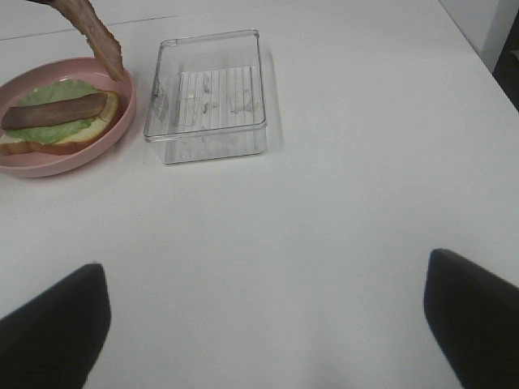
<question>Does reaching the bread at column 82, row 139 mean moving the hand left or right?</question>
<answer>left</answer>
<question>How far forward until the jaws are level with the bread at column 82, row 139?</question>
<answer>36.2 cm</answer>
